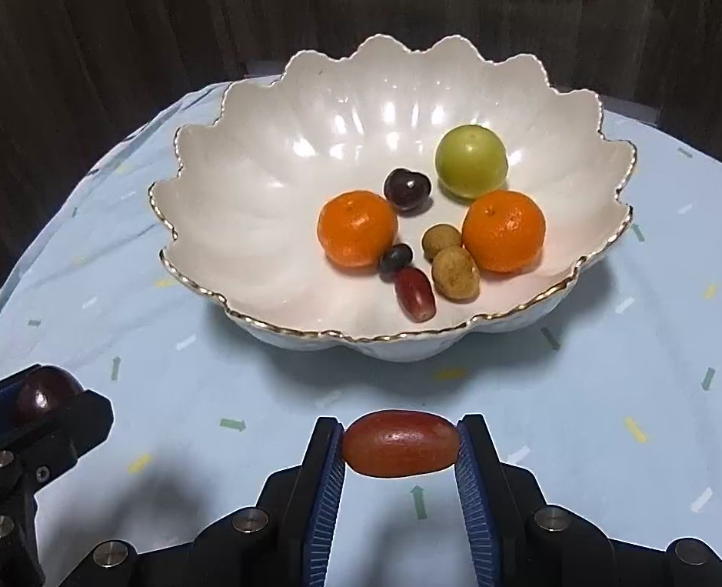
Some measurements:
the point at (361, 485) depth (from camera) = 0.20 meters.
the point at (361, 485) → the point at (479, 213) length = 0.15 meters.
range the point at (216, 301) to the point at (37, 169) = 0.78 meters.
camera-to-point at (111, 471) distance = 0.22 meters.
